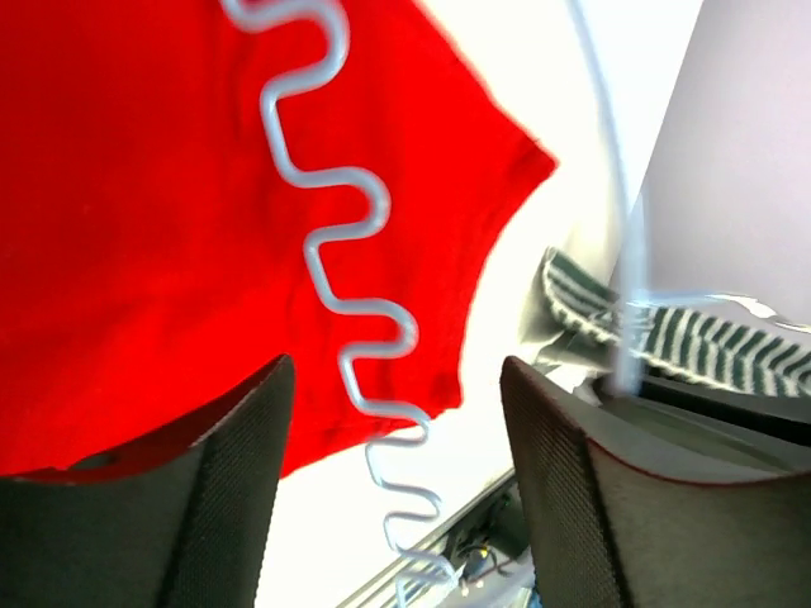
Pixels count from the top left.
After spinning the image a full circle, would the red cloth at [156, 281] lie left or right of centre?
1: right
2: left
2
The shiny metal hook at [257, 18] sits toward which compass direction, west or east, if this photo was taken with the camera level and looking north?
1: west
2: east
1
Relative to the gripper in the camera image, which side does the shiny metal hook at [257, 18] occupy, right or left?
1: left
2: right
1
